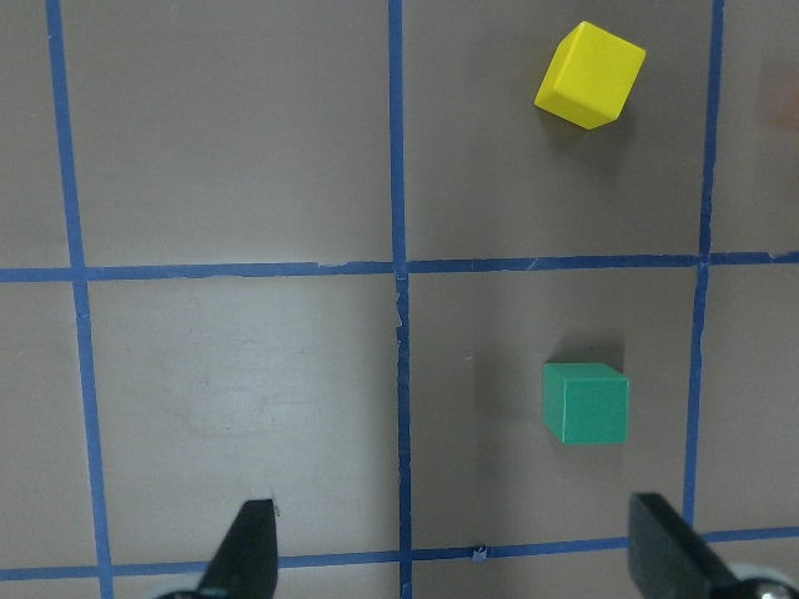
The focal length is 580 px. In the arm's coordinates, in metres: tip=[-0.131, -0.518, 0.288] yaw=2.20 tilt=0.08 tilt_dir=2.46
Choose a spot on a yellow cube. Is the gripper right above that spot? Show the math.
Yellow cube: at (594, 65)
Where the gripper would land: (393, 341)
Gap right in the picture ≈ 0.136 m
Gap up in the picture ≈ 0.192 m
Picture right, in the arm's axes = (cos(yaw), sin(yaw)) = (cos(2.20), sin(2.20)) = (-0.589, 0.808)
Picture up, in the arm's axes = (-sin(yaw), cos(yaw)) = (-0.808, -0.589)
Move = gap right × picture right + gap up × picture up = 0.136 × (-0.589, 0.808) + 0.192 × (-0.808, -0.589) = (-0.235, -0.003) m
New position = tip + move = (-0.131, -0.518) + (-0.235, -0.003) = (-0.366, -0.521) m
Length of the move = √((-0.235)² + (-0.003)²) = 0.235 m
Lined up (within 0.02 m)? 0.235 ≥ 0.02, so no
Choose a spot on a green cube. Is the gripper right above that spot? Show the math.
Green cube: at (587, 396)
Where the gripper would land: (393, 341)
Gap right in the picture ≈ 0.137 m
Gap up in the picture ≈ -0.036 m
Picture right, in the arm's axes = (cos(yaw), sin(yaw)) = (cos(2.20), sin(2.20)) = (-0.589, 0.808)
Picture up, in the arm's axes = (-sin(yaw), cos(yaw)) = (-0.808, -0.589)
Move = gap right × picture right + gap up × picture up = 0.137 × (-0.589, 0.808) + (-0.036) × (-0.808, -0.589) = (-0.052, 0.132) m
New position = tip + move = (-0.131, -0.518) + (-0.052, 0.132) = (-0.183, -0.386) m
Length of the move = √((-0.052)² + 0.132²) = 0.142 m
Lined up (within 0.02 m)? 0.142 ≥ 0.02, so no
